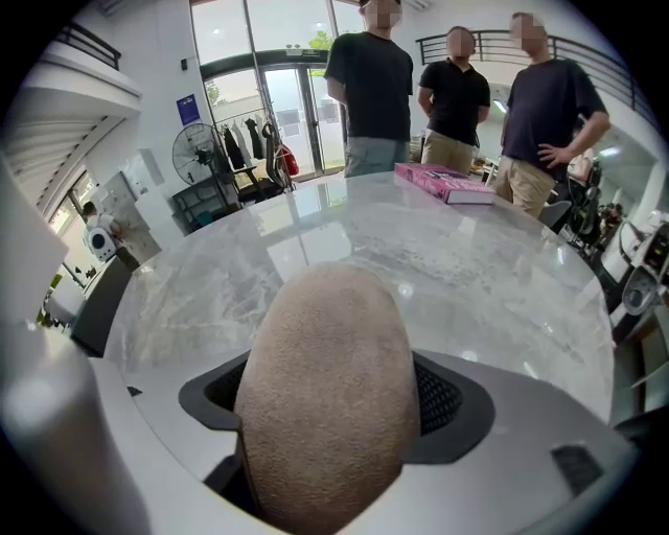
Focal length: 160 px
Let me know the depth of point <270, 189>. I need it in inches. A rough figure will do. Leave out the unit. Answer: 62
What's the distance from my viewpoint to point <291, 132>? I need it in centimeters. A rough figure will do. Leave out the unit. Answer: 230
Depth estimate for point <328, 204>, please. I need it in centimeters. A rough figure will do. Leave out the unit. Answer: 29
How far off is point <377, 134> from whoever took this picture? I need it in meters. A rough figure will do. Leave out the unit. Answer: 0.60
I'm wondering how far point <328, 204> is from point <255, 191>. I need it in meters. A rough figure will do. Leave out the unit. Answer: 1.66
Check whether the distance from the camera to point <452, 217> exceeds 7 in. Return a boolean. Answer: true
